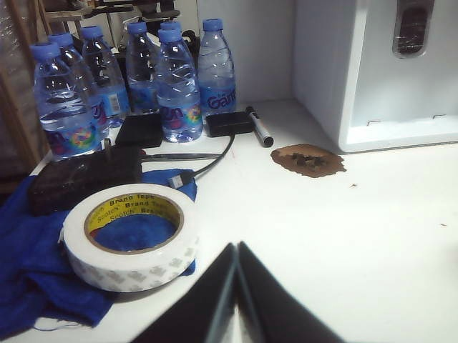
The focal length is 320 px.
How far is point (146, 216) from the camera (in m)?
0.356
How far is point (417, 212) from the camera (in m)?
0.362
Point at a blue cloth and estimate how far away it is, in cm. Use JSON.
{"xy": [40, 286], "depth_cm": 28.8}
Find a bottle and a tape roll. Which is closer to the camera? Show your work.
Bottle: pixel (179, 96), depth ≈ 51.7 cm
Tape roll: pixel (115, 271), depth ≈ 27.3 cm
Comparison: 27.3 < 51.7
Closer: tape roll
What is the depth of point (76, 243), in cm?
29.5
